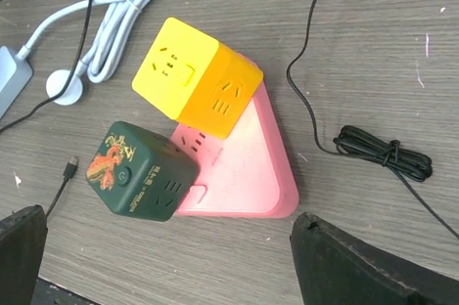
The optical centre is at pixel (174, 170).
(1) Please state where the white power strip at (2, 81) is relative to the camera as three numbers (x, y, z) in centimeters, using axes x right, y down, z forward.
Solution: -20.0, -10.3, 48.8
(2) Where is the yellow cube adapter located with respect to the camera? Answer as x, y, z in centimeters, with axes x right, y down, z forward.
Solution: 1.4, -5.9, 27.4
